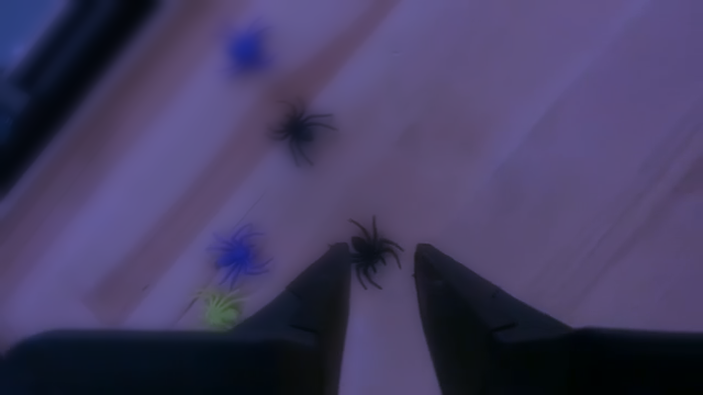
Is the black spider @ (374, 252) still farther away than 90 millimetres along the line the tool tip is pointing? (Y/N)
N
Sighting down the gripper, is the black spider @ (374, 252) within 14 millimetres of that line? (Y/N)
N
